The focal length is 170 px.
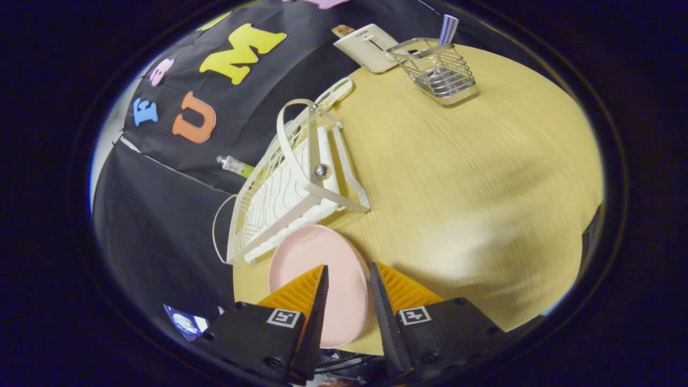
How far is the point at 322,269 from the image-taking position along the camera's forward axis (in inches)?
5.12

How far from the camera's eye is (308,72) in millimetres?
498

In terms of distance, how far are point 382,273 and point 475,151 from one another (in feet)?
0.542

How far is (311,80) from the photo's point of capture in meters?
0.536

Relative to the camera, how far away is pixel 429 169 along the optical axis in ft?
0.571

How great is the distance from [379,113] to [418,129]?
0.105m

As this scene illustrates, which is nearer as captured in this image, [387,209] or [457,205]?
[457,205]

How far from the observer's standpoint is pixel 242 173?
23.04 inches

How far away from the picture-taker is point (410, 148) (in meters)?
0.203

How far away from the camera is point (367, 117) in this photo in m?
0.291

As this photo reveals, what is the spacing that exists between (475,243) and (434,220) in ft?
0.162

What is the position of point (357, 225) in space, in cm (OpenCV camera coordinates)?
(1.0, 3.8, 21.0)

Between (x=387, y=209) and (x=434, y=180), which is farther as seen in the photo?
(x=387, y=209)

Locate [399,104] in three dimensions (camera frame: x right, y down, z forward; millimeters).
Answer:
(87, -188, 250)

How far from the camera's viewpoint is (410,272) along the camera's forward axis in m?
0.142

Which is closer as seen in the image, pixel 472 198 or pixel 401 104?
pixel 472 198

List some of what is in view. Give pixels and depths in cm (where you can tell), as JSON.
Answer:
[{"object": "white dish rack", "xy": [292, 186]}, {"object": "cream toaster", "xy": [368, 46]}, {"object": "blue-and-white striped spoon handle", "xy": [449, 28]}, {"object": "wooden table", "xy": [462, 161], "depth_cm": 14.9}, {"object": "wire basket", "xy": [439, 72]}, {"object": "small tube", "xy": [235, 165], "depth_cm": 54.5}]

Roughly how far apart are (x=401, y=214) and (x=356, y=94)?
1.222 ft
